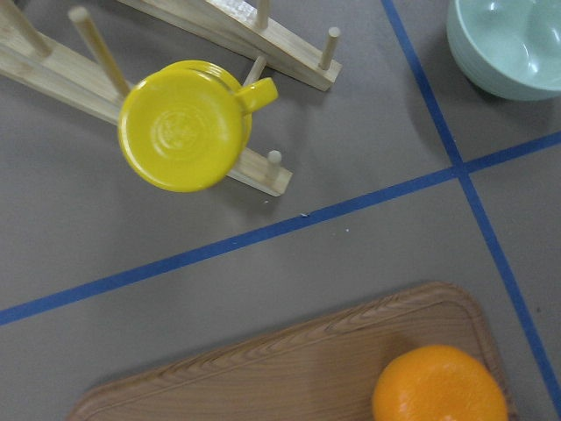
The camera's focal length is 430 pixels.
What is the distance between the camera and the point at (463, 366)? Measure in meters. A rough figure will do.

Around 0.27 m

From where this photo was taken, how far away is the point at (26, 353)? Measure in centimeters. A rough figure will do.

Around 30 cm

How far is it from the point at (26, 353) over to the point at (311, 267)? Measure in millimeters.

Around 213 mm

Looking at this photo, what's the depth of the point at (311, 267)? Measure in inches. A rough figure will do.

Around 13 in

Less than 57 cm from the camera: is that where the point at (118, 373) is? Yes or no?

Yes

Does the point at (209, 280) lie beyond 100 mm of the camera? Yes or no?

Yes

